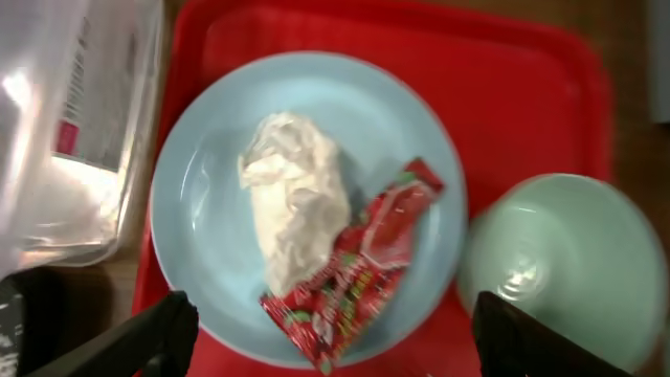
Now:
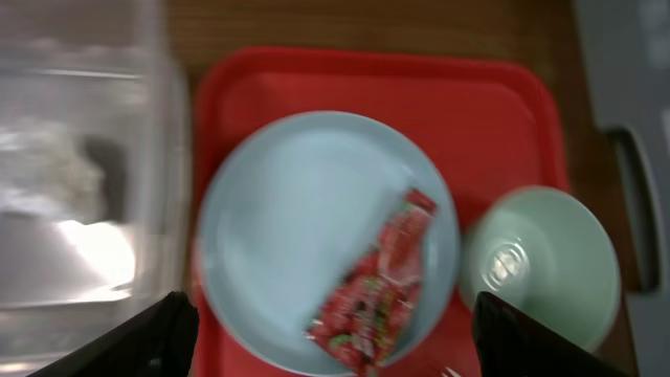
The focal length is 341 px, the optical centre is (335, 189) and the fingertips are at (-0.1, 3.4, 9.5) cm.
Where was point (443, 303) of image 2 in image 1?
[434, 299]
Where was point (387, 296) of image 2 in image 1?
[363, 278]
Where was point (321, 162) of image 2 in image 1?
[313, 113]
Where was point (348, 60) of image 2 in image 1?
[361, 2]
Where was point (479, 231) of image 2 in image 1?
[491, 221]
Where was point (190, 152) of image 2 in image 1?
[160, 86]
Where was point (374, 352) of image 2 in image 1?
[333, 339]
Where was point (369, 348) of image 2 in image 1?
[328, 333]
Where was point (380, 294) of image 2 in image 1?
[355, 274]
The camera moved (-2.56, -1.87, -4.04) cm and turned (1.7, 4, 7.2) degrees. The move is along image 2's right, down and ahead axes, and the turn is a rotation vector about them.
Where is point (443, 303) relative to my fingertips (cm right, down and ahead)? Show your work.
Same point in image 1: (434, 299)
Lens distortion: small
Corrected for the turn = (434, 299) rotated by (-1.7, -4, -7.2) degrees = (423, 296)
Shift in x = 423 − 443 = -20 px
Pixels from centre = 423 − 335 = 88 px
Depth = (focal length × move right − pixels from centre × move ahead) ÷ shift = (341 × (-2.56) − 88 × (-4.04)) ÷ (-20) = (-872.96 − (-355.52)) ÷ (-20) = -517.44 ÷ (-20) = 25.9 cm
Right of the camera = (x − centre x) × depth ÷ focal length = (443 − 335) × 25.9 ÷ 341 = 8.2 cm
Down from the camera = (y − centre y) × depth ÷ focal length = (303 − 189) × 25.9 ÷ 341 = 8.7 cm
From the fingertips = (right, down, depth) − fingertips = (8.2, 8.7, 25.9) − (-0.1, 3.4, 9.5) = (8.3, 5.3, 16.4) cm
Between the fingers? no
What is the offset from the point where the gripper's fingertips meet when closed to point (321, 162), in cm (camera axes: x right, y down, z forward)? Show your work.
Same point in image 1: (313, 113)
Lens distortion: small
Corrected for the turn = (313, 113) rotated by (-1.7, -4, -7.2) degrees = (280, 128)
Shift in x = 280 − 321 = -41 px
Pixels from centre = 280 − 335 = -55 px
Depth = (focal length × move right − pixels from centre × move ahead) ÷ shift = (341 × (-2.56) − (-55) × (-4.04)) ÷ (-41) = (-872.96 − 222.2) ÷ (-41) = -1095.16 ÷ (-41) = 26.7 cm
Right of the camera = (x − centre x) × depth ÷ focal length = (321 − 335) × 26.7 ÷ 341 = -1.1 cm
Down from the camera = (y − centre y) × depth ÷ focal length = (162 − 189) × 26.7 ÷ 341 = -2.1 cm
From the fingertips = (right, down, depth) − fingertips = (-1.1, -2.1, 26.7) − (-0.1, 3.4, 9.5) = (-1.0, -5.5, 17.2) cm
Between the fingers? no
